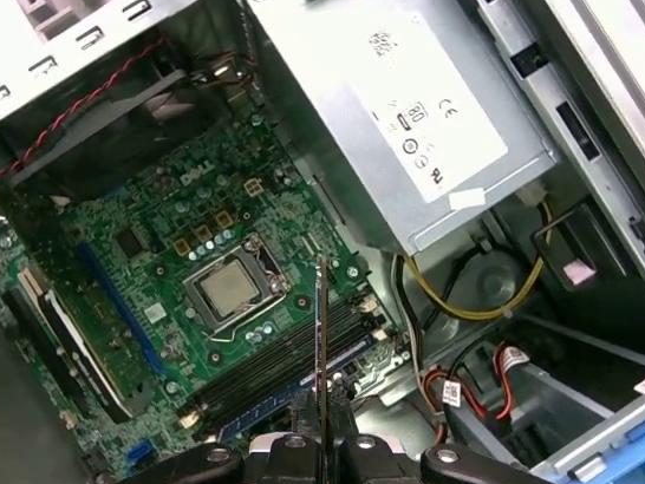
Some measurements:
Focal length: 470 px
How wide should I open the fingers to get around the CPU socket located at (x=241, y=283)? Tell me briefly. The CPU socket located at (x=241, y=283) is approximately 2.7 in in width.
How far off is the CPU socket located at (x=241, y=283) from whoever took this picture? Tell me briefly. Looking through the camera, the CPU socket located at (x=241, y=283) is about 13.3 in away.
